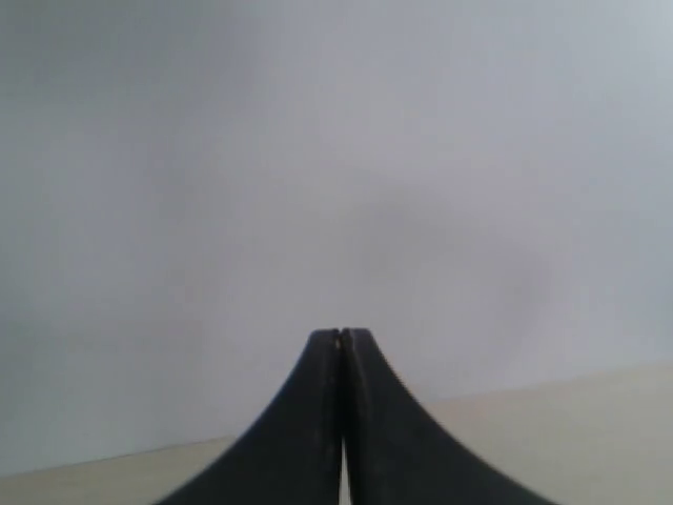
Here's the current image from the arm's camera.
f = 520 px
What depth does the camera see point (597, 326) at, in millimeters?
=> It's about 925 mm away.
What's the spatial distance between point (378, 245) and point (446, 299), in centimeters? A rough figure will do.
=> They're about 15 cm apart.
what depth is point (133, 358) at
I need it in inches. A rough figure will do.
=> About 26 in.
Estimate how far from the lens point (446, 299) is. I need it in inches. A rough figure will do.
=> The camera is 32 in from point (446, 299).
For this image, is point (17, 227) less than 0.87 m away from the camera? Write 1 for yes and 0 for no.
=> 1
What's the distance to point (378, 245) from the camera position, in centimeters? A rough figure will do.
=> About 76 cm.
